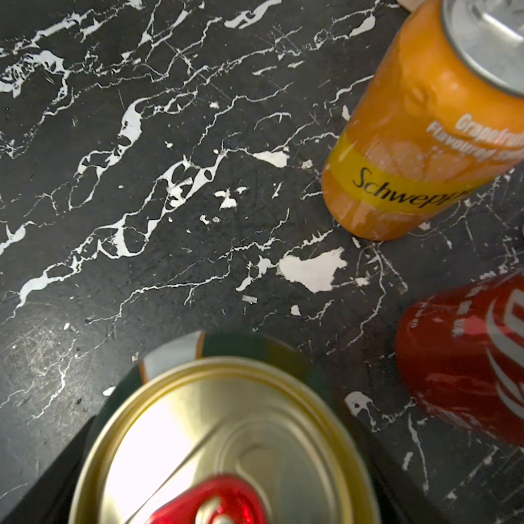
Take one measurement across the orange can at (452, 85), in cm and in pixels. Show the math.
Real size ≈ 6.0 cm
Edge pixels: (402, 27), (517, 162)
Size in pixels = √((517 − 402)² + (162 − 27)²) = 177 px
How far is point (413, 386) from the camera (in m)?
0.172
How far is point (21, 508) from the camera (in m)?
0.062
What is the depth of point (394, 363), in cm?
18.5
